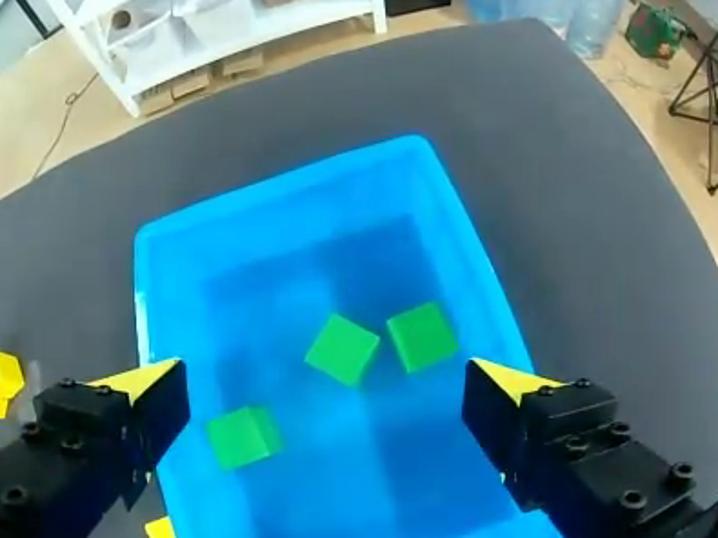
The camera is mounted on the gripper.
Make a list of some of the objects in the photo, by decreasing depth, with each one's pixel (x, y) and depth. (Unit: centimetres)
- green cube: [342, 349], 18.9 cm
- green cube: [422, 337], 18.5 cm
- green cube: [242, 437], 17.5 cm
- yellow block: [515, 384], 8.7 cm
- yellow block: [133, 384], 8.3 cm

